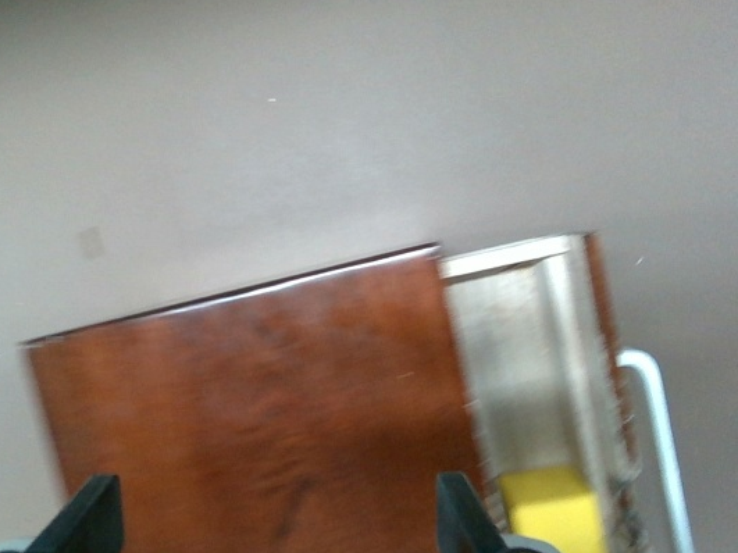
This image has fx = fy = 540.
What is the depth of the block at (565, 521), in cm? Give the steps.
True span ≈ 5.2 cm
Endpoints: (514, 531), (600, 515)
Apparent span = sqrt((600 - 514)^2 + (531 - 515)^2) = 87 px
Distance = focal length * true span / apparent span = 540 * 5.2 / 87 = 32.3 cm
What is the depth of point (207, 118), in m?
0.503
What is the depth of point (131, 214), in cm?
52.7
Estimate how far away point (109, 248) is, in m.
0.535
